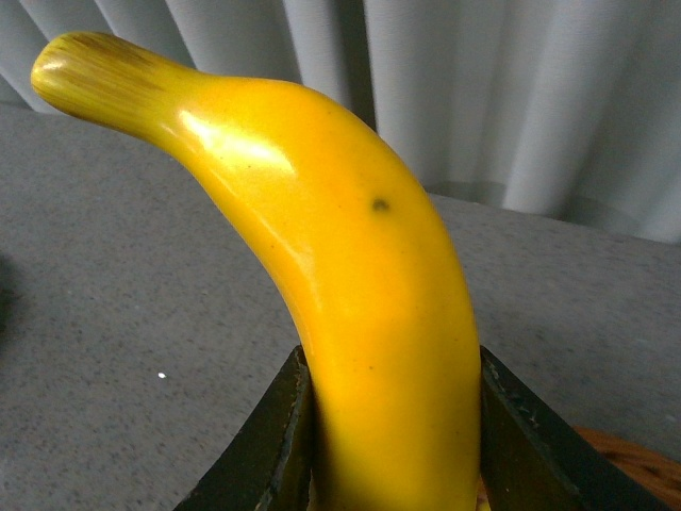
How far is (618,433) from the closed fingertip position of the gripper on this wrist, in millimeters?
232

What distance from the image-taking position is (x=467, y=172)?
39.3 centimetres

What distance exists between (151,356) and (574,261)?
345 mm

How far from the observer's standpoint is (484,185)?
15.45 inches

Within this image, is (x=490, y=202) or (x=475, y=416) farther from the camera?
(x=490, y=202)

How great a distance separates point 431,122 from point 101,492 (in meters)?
0.365

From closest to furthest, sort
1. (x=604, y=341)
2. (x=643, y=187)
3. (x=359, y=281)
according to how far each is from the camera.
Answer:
(x=359, y=281) < (x=604, y=341) < (x=643, y=187)

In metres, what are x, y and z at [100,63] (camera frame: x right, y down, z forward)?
(-0.048, -0.039, 0.083)

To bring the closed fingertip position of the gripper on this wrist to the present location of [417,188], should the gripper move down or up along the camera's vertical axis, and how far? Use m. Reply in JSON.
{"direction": "up", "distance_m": 0.037}

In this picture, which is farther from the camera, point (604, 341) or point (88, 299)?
point (88, 299)

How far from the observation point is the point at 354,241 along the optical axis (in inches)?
2.94

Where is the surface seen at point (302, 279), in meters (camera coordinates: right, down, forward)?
(-0.007, 0.003, 0.078)

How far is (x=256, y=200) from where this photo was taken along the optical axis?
7.9 cm

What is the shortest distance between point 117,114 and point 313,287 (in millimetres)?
54

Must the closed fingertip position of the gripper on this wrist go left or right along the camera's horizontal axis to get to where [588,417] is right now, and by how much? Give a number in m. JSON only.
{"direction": "right", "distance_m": 0.144}

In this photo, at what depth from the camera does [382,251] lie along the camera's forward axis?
7.5cm

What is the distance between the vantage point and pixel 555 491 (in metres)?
0.063

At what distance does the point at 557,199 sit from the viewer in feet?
1.154

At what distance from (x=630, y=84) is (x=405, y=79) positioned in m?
0.145

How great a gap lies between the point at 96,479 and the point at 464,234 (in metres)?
0.337

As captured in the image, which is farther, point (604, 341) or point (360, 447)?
point (604, 341)

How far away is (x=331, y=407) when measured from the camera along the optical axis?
3.07 inches

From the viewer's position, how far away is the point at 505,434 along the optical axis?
76 millimetres

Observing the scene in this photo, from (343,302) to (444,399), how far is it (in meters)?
0.025

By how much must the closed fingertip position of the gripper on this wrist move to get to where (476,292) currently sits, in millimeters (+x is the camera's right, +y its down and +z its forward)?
(97, 2, 228)

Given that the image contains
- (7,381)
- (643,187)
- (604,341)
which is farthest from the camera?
(7,381)

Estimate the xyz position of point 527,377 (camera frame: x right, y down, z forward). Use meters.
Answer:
(0.123, 0.077, 0.278)
